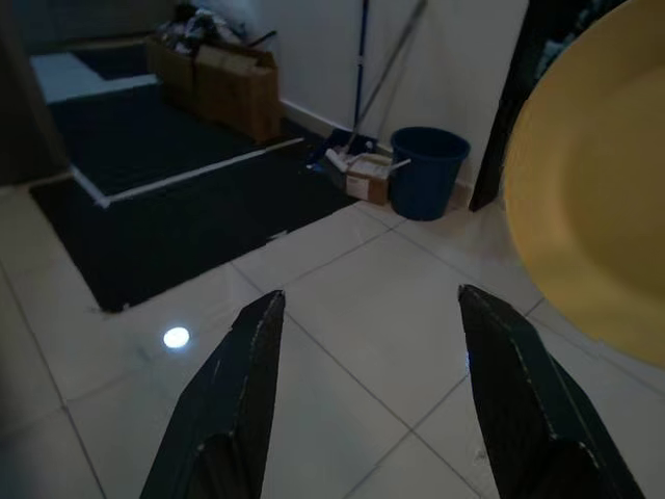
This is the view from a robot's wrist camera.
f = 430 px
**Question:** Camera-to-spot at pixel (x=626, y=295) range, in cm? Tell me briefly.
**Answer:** Its depth is about 22.8 cm.

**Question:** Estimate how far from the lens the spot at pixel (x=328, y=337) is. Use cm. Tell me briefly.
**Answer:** Close to 108.4 cm.

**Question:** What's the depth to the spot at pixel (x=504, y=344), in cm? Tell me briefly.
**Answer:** Around 8.4 cm.

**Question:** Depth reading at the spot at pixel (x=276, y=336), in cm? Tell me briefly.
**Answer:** That's 10.2 cm.

